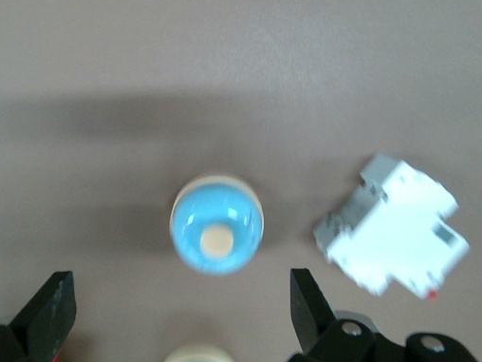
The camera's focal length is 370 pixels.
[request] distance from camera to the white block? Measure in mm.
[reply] 222
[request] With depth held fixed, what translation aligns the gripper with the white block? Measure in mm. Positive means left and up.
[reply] -126, 2
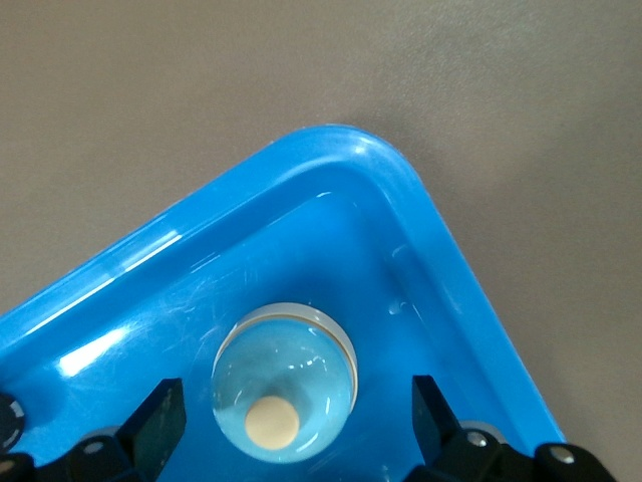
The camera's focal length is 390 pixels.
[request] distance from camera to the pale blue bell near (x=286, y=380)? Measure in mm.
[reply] 144
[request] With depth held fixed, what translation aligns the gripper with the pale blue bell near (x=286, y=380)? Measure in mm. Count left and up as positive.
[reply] 3, 11
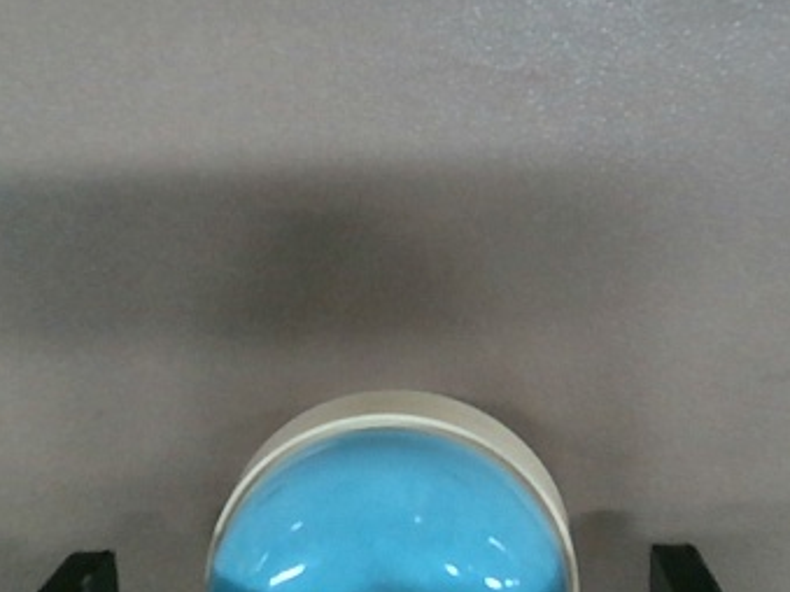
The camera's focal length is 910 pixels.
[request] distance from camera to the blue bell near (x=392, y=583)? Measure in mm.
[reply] 125
